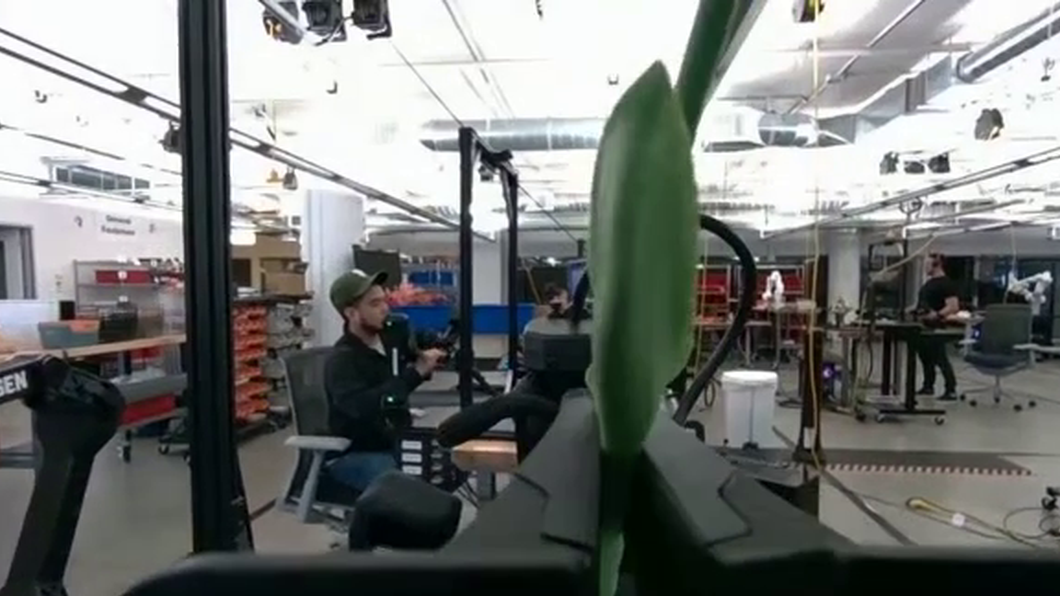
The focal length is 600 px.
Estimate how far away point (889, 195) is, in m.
4.919
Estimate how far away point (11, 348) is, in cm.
294.2
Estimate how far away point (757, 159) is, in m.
4.977
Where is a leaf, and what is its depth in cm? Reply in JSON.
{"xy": [643, 227], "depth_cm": 7.6}
